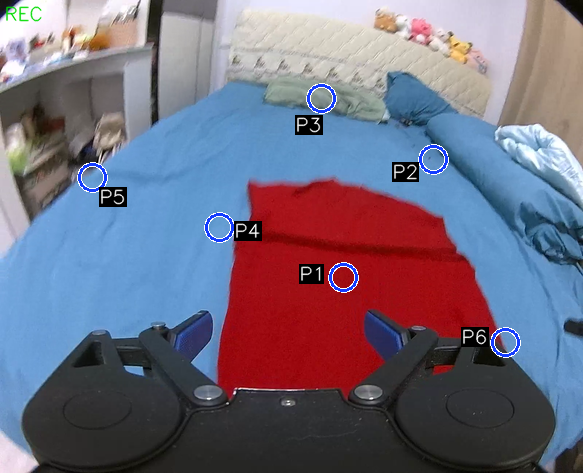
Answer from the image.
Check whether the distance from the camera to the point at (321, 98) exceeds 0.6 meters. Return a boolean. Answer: True
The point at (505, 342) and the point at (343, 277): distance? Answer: 0.319 meters.
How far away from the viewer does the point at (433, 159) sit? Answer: 0.945 meters.
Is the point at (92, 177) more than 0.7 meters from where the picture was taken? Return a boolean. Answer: False
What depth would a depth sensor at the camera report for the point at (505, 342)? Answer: 0.327 meters.
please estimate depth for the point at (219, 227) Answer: 0.434 meters.
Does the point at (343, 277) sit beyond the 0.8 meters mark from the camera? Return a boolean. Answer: False
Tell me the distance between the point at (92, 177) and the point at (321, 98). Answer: 1.130 meters.
